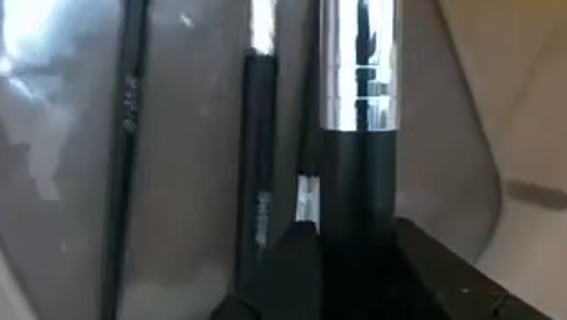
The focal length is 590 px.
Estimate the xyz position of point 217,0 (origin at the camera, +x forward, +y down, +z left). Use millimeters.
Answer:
(132, -36, 15)

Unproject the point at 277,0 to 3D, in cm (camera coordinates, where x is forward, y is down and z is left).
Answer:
(13.0, -3.5, 0.1)

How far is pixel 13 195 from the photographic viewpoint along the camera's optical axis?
4.98 inches

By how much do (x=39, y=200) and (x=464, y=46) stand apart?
0.109 meters

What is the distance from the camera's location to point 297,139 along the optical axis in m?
0.138

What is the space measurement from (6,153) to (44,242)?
0.021 m

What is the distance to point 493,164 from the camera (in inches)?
6.21

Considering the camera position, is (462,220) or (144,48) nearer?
(144,48)

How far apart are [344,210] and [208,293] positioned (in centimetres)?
5.8

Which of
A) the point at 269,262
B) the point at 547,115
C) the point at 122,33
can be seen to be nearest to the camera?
the point at 269,262

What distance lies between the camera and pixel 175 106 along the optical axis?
0.436 ft

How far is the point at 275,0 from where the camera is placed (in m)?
0.130

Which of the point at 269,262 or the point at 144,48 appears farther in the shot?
the point at 144,48

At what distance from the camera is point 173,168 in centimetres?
13.4

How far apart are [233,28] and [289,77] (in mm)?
17

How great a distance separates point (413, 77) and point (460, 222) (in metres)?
0.041

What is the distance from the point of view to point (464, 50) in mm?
150

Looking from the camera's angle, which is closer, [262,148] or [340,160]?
[340,160]

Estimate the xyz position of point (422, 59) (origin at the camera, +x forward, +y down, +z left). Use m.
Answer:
(0.150, -0.026, -0.036)

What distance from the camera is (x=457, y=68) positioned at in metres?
0.152

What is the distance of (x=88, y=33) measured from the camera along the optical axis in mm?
127

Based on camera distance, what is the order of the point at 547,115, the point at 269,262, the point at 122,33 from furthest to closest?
the point at 547,115, the point at 122,33, the point at 269,262

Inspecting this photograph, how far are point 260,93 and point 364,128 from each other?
1.79 inches
